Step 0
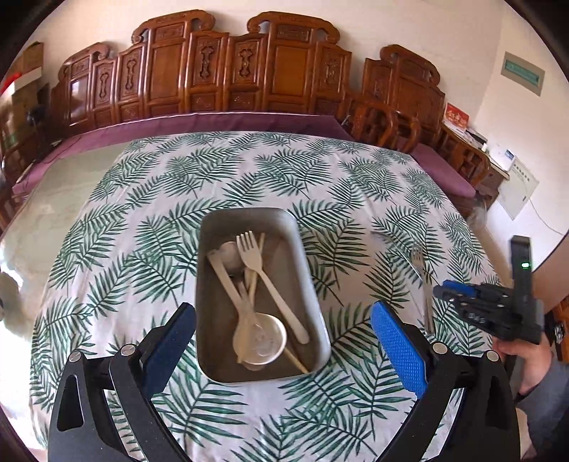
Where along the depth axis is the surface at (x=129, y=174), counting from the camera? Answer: 39.5 centimeters.
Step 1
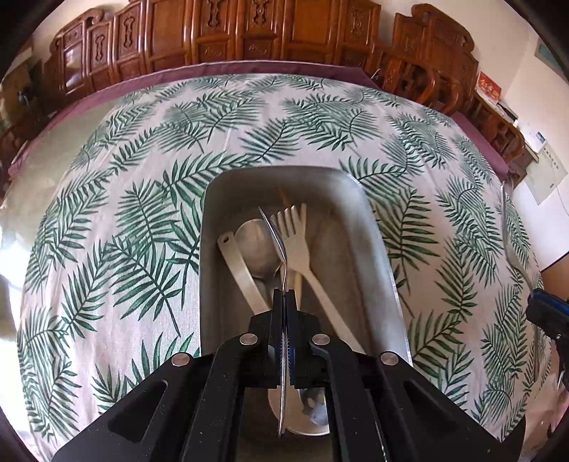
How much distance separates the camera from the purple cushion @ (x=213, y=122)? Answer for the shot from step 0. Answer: 87.6 centimeters.
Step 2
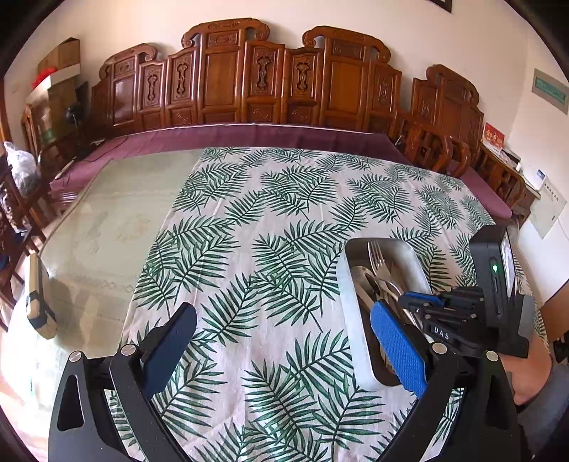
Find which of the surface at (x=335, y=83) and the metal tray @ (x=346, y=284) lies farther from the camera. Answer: The surface at (x=335, y=83).
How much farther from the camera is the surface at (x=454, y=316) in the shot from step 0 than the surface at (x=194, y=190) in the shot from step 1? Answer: 5.8 centimeters.
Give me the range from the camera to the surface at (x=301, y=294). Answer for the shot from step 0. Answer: 27.0 centimeters.
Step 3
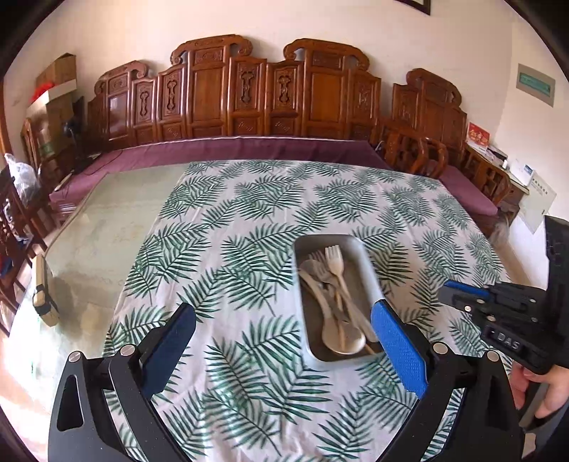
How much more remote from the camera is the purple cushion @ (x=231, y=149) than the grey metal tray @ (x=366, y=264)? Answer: 66.3 centimeters.
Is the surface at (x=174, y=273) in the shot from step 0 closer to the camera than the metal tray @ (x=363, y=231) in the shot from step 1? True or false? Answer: False.
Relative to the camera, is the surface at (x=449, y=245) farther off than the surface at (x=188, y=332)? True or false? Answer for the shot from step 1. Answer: True.
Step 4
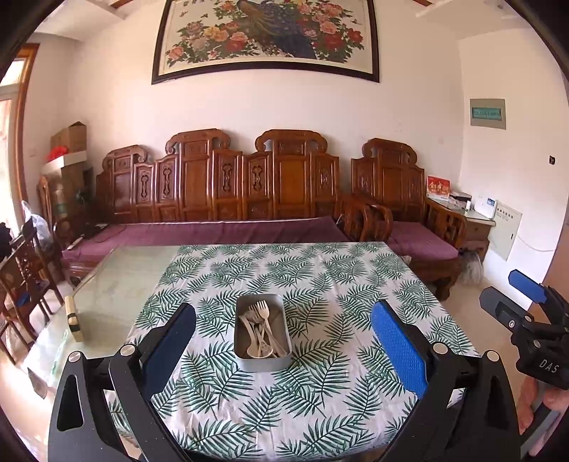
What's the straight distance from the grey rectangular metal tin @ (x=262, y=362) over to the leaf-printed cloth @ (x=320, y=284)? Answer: 36.9 centimeters.
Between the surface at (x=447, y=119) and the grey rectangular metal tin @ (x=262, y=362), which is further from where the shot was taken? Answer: The surface at (x=447, y=119).
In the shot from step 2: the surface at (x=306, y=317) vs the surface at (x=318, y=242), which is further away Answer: The surface at (x=318, y=242).
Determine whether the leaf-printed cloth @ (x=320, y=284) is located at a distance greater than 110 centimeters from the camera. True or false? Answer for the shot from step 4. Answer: False.
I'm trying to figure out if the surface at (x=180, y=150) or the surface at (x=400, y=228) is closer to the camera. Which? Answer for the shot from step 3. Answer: The surface at (x=400, y=228).
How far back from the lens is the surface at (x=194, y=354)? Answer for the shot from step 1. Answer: 14.2 centimeters.
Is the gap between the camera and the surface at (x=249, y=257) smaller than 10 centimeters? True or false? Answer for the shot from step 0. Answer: False.
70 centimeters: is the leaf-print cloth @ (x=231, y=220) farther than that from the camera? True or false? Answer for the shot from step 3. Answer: False.
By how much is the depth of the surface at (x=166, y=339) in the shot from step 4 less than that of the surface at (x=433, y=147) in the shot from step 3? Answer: 69.3 centimeters.
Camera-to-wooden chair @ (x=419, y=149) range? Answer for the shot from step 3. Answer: 73.4 centimeters.
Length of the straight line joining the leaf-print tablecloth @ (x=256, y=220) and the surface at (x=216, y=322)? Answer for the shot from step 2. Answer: 19.8 centimeters.
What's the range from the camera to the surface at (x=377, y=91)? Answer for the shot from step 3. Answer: 103.3 centimeters.
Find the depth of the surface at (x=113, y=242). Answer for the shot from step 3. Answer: 39.4 centimeters.
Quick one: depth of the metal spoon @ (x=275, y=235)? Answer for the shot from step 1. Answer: 16.7 centimeters.
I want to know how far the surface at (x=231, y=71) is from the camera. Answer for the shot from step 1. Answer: 66.0 centimeters.
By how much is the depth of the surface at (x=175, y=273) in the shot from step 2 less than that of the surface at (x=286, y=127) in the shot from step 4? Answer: 113.7 centimeters.
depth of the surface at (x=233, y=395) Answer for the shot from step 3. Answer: 22.4 centimeters.
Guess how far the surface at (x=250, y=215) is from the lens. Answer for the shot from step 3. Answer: 47.5 centimeters.
